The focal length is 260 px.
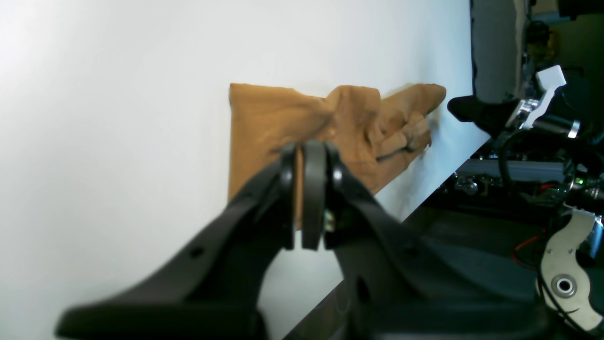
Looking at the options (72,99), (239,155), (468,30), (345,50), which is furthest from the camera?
(468,30)

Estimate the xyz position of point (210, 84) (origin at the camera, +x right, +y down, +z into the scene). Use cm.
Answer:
(-7.8, -7.2, 20.8)

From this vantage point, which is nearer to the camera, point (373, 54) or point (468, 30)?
point (373, 54)

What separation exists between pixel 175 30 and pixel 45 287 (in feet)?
0.61

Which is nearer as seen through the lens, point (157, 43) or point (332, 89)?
point (157, 43)

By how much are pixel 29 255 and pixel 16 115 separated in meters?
0.08

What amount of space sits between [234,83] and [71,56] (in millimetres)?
103

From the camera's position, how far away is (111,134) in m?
0.17

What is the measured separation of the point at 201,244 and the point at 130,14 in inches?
7.31

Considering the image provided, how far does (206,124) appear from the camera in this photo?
20.8cm

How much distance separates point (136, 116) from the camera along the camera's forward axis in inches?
6.92

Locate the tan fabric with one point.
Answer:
[302, 123]

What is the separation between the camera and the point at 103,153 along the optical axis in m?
0.17

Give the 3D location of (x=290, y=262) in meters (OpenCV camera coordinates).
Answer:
(-0.018, 0.098, 0.281)

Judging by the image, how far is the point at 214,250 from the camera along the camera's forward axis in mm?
64

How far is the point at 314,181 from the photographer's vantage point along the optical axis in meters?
0.10

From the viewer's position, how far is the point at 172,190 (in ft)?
0.64

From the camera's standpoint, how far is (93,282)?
16.3 centimetres
